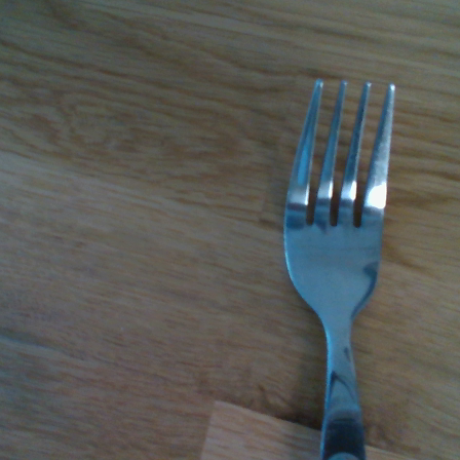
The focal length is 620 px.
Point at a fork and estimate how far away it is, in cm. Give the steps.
Position in the image: (337, 255)
Opposite edges: (287, 266), (378, 273)
Size in the image = √((378 - 287)² + (273 - 266)²) = 91 px
Physical size ≈ 2.6 cm
Distance = focal length · physical size / size in the image = 620 · 2.6 / 91 = 17.7 cm
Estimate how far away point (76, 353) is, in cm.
18.5
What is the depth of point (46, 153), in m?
0.20
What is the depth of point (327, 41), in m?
0.20
